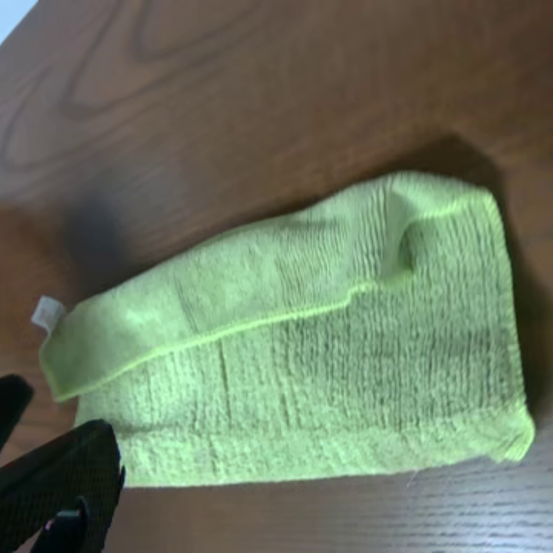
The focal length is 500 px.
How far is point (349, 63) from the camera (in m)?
0.23
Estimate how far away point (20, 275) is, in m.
0.41
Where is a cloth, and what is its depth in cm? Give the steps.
Pixel: (301, 355)
Edges: (269, 220), (295, 478)
Span in pixels = sqrt((295 - 269)^2 + (478 - 220)^2) = 259 px
Real span: about 11.5 cm
Distance = focal length * real span / span in pixels = 500 * 11.5 / 259 = 22.2 cm
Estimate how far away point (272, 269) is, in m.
0.22
